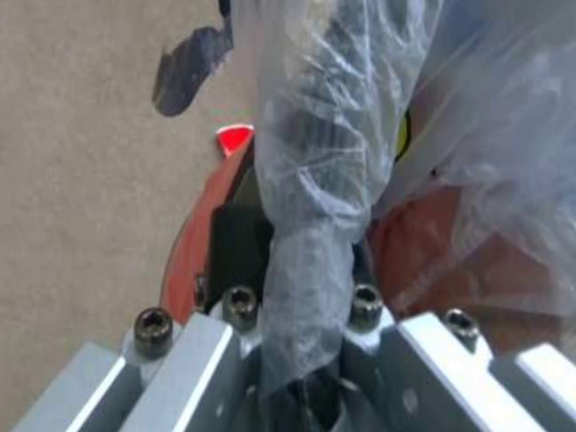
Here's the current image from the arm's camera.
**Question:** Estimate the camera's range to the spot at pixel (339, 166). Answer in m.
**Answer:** 0.097 m

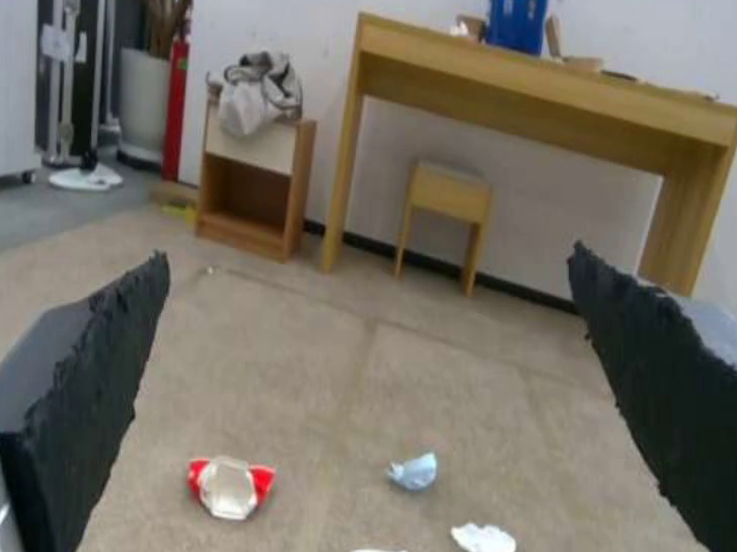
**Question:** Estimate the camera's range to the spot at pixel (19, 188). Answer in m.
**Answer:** 2.039 m

